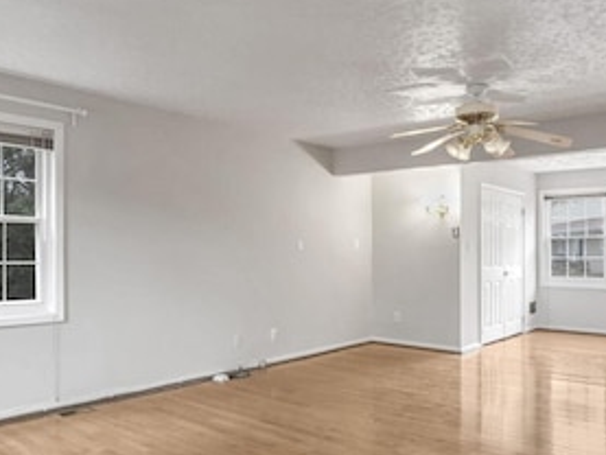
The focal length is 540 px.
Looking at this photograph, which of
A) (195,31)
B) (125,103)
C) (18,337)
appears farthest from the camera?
(125,103)

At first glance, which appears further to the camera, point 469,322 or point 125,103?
point 469,322

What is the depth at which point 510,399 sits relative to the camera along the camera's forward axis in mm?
4739

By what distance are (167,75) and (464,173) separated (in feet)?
14.0

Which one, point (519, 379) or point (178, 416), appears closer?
point (178, 416)

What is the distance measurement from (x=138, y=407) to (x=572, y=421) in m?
3.41

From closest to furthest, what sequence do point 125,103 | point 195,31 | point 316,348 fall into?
point 195,31, point 125,103, point 316,348

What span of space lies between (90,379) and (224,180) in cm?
236

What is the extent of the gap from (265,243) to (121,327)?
78.3 inches

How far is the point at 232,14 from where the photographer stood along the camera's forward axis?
309cm

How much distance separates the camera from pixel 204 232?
18.0 ft

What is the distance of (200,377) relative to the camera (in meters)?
5.36

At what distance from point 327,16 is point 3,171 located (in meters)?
2.77

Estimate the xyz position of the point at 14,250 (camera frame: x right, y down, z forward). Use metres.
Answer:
(-2.29, 0.19, 4.21)

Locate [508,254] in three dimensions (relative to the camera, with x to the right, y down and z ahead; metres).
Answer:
(3.00, 0.42, 8.04)

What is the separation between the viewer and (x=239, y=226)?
19.3 feet

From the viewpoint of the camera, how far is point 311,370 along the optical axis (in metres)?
5.87

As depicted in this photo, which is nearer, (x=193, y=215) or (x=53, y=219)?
(x=53, y=219)

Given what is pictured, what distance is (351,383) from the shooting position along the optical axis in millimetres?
5298

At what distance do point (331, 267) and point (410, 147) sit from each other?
1839 millimetres

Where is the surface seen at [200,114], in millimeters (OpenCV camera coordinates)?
(-1016, -1092, 5307)

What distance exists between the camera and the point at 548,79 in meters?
4.26

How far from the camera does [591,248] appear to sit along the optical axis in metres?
8.40
